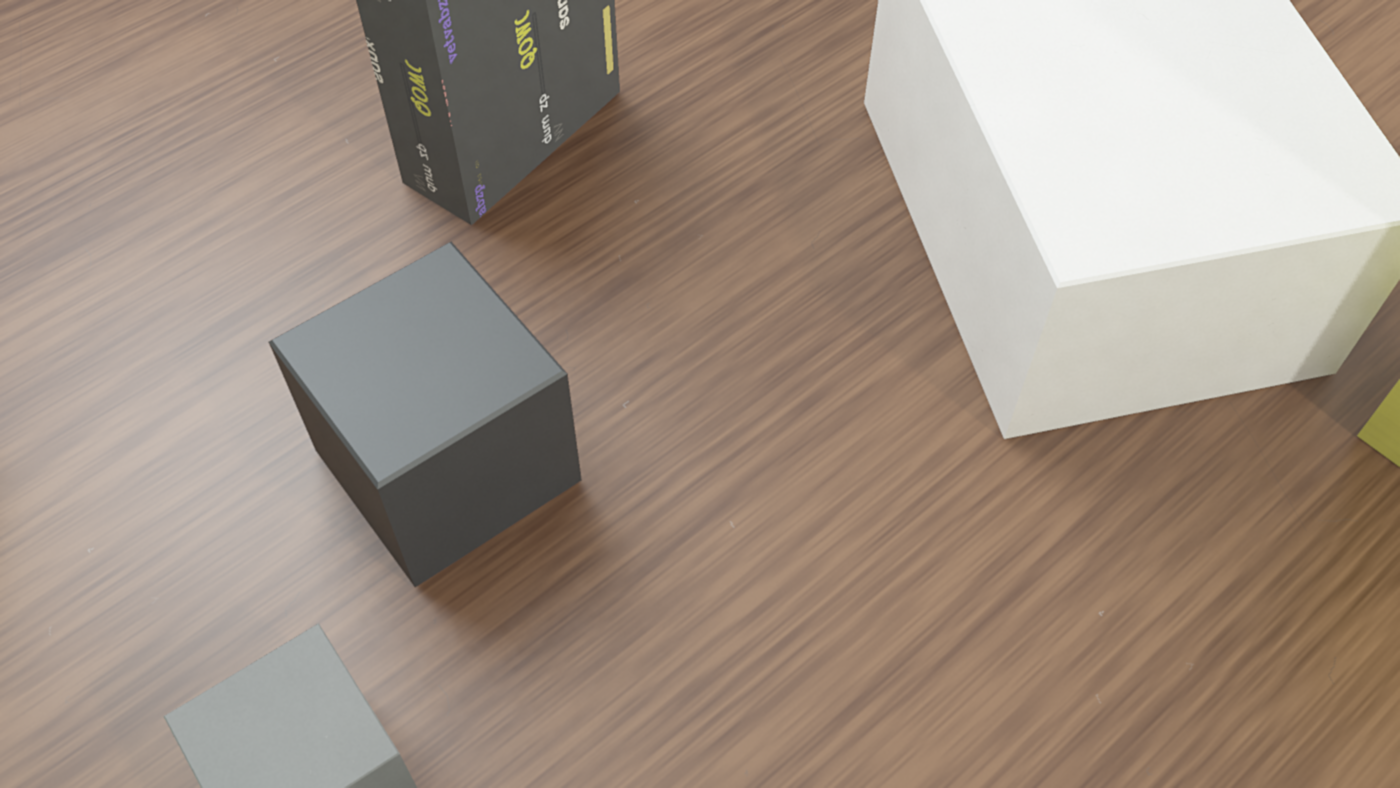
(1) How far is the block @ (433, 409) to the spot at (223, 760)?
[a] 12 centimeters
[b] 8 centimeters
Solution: b
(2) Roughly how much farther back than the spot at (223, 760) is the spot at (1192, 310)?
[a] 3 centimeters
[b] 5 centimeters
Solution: b
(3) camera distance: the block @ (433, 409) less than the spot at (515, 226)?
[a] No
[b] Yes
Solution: b
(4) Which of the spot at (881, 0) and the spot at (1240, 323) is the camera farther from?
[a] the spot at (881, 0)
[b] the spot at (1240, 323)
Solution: a
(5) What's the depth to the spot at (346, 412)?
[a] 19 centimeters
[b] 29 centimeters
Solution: b
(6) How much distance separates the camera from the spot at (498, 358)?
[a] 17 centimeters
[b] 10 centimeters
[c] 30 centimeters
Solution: c
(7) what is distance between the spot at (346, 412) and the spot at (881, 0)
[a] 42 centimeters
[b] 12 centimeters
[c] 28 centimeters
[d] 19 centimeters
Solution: d
